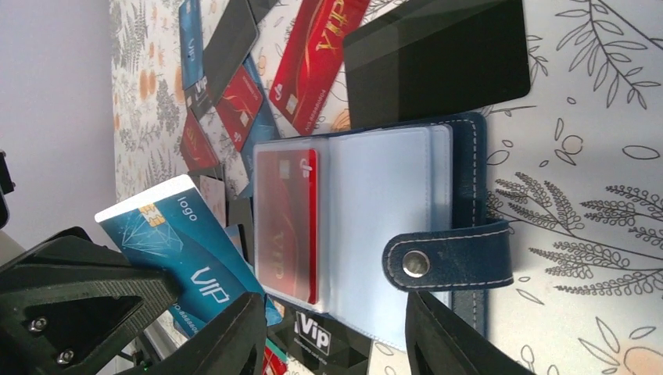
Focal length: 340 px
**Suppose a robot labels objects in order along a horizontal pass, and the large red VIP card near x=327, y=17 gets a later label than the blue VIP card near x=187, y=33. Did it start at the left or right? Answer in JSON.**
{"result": "left"}

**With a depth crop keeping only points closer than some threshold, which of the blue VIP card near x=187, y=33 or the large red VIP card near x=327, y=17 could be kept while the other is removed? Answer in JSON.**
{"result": "the large red VIP card"}

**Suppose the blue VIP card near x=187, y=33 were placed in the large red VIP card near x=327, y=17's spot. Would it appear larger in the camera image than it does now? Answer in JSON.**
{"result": "yes"}

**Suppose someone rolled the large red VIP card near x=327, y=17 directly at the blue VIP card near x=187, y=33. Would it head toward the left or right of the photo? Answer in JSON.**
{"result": "left"}

